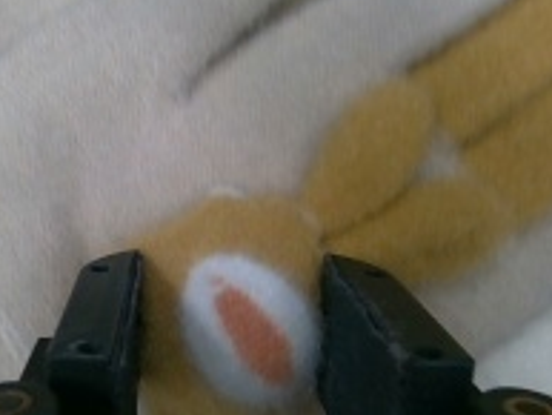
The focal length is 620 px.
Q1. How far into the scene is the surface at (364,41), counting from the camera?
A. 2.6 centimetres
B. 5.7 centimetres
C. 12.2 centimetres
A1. C

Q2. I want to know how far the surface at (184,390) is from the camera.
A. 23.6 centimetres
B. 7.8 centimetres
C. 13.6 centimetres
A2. B

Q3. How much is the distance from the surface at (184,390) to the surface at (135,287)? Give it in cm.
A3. 1.5 centimetres

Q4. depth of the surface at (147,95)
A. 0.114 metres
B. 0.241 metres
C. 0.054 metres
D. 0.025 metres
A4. A

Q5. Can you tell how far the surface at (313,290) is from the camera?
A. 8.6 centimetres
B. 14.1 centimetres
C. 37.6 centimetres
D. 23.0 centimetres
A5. A

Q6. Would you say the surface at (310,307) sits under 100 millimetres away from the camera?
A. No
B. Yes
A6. B

